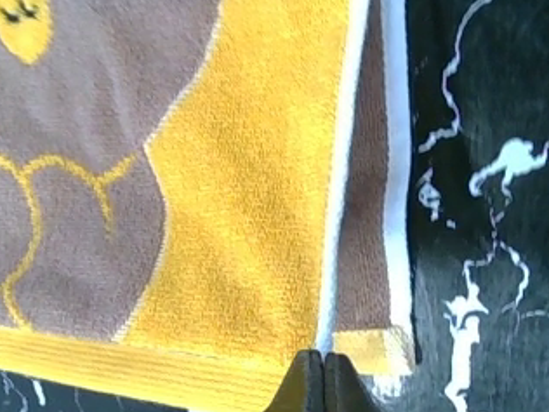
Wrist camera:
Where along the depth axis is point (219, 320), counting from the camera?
Approx. 18.9 centimetres
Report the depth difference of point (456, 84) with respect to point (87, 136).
Approx. -4.3 centimetres
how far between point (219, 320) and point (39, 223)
Approx. 8.3 centimetres
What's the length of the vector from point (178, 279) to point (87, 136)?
Approx. 6.1 centimetres
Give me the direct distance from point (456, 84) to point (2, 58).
Approx. 15.4 centimetres
